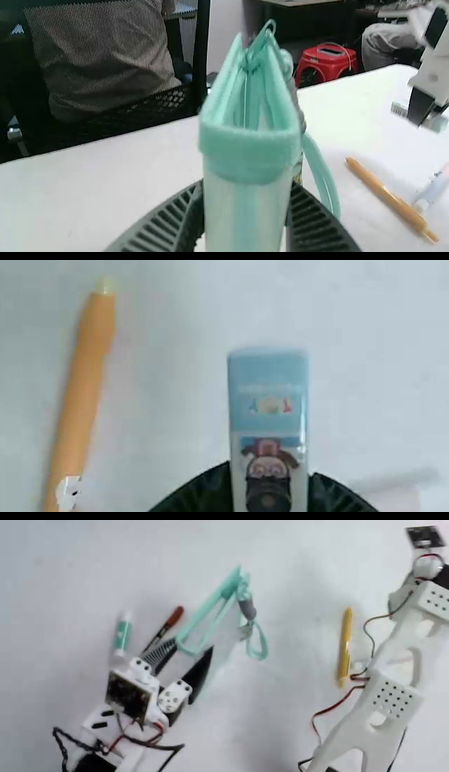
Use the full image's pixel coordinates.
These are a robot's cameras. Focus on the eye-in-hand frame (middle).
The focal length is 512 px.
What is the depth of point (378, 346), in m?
0.205
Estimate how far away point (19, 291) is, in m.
0.188
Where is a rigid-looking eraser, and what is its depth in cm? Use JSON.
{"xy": [268, 418], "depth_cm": 12.2}
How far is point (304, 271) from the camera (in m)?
0.197
